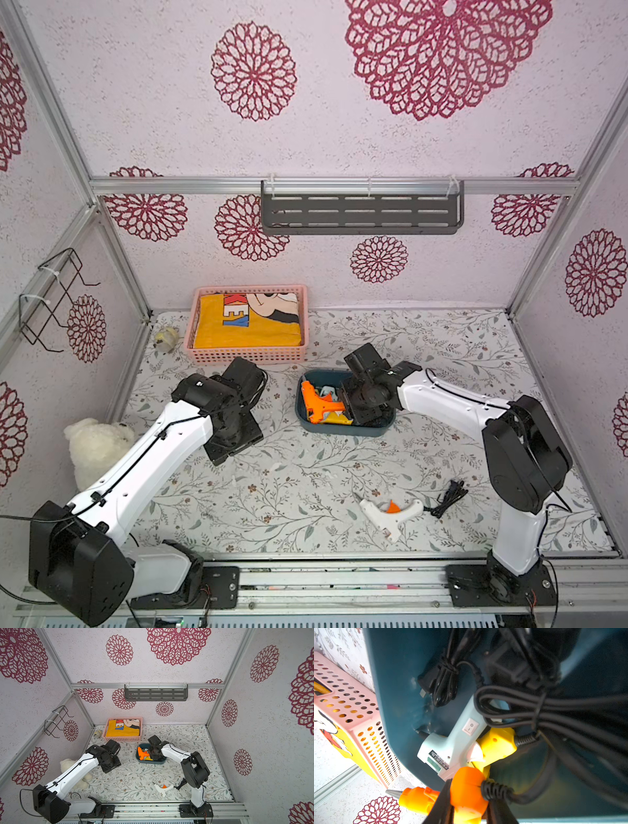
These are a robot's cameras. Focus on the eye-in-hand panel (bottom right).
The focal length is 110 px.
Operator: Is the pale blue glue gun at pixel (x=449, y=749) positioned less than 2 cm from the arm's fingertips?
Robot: no
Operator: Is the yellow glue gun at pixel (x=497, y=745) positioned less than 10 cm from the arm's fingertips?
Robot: yes
